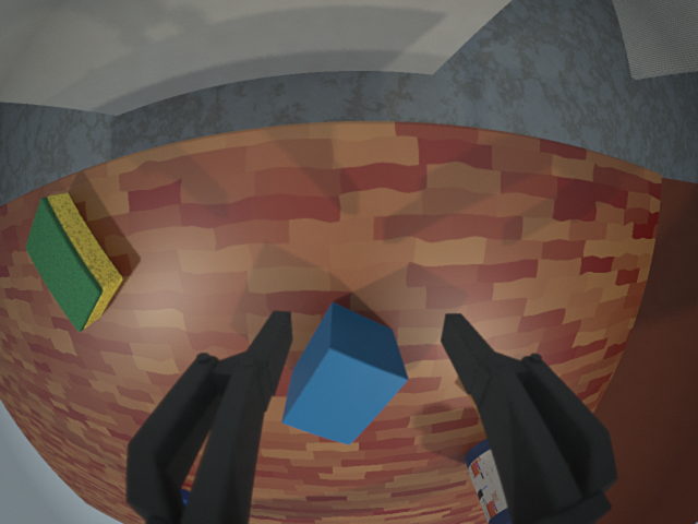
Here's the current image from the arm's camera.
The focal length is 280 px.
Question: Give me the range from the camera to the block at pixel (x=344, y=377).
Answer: The depth is 137mm.

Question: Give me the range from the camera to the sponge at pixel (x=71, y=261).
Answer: The depth is 135mm.

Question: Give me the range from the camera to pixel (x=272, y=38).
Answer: The depth is 558mm.

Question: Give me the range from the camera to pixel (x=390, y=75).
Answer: The depth is 856mm.

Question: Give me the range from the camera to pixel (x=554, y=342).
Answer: The depth is 204mm.

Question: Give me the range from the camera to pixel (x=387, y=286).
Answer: The depth is 181mm.

